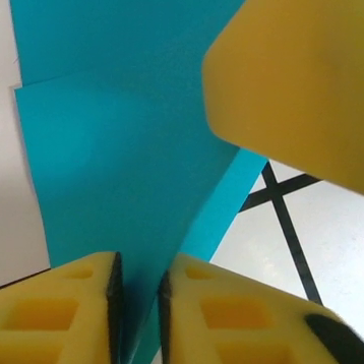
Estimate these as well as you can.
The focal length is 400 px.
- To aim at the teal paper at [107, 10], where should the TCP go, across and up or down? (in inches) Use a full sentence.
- In the wrist camera view, aligning the jaws with the teal paper at [107, 10] takes a move of 0.4 inches left and 2.0 inches up.
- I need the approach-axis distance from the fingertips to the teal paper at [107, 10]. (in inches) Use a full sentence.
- Looking down the gripper's axis, the fingertips are behind the teal paper at [107, 10] by 2.1 inches.
